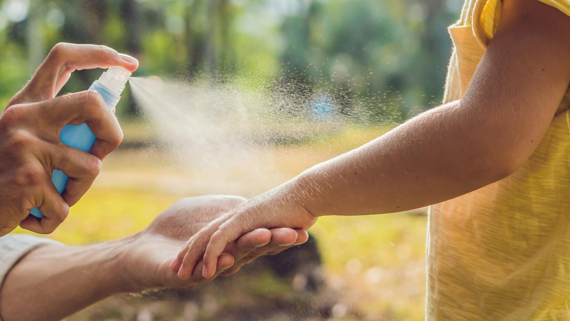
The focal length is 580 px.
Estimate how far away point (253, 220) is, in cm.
44.5
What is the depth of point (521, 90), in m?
0.362
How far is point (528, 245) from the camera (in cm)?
43.9
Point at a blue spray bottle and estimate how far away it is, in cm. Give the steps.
Pixel: (81, 130)
Edge pixels: (34, 215), (121, 67)
Size in the image = sqrt((121 - 34)^2 + (215 - 67)^2) = 172 px
Actual size ≈ 13.0 cm
Depth = focal length * actual size / size in the image = 580 * 13.0 / 172 = 43.8 cm
